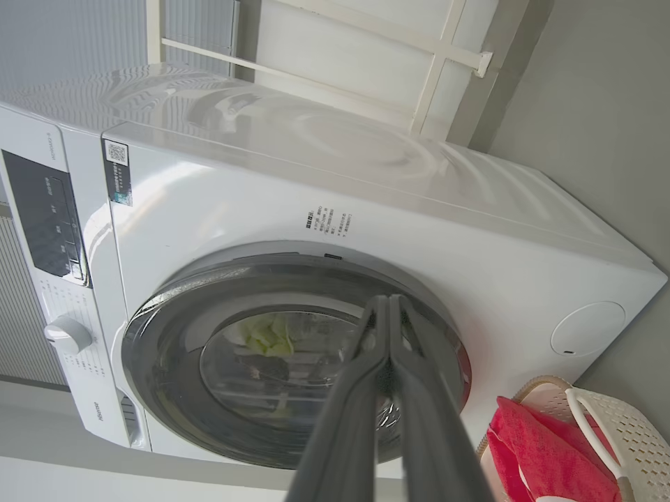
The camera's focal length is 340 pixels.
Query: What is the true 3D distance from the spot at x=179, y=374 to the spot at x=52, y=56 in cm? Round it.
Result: Looks like 107 centimeters.
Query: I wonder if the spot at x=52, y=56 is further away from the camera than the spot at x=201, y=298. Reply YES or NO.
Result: YES.
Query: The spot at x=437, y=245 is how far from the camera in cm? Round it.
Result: Roughly 36 centimeters from the viewpoint.
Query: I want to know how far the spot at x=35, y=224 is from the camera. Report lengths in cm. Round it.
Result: Around 40 centimeters.
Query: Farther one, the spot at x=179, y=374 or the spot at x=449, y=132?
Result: It would be the spot at x=449, y=132.
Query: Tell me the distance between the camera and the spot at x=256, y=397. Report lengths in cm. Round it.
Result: The spot at x=256, y=397 sits about 56 centimeters away.
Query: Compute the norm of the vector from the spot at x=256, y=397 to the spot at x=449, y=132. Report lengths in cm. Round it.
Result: Just about 93 centimeters.
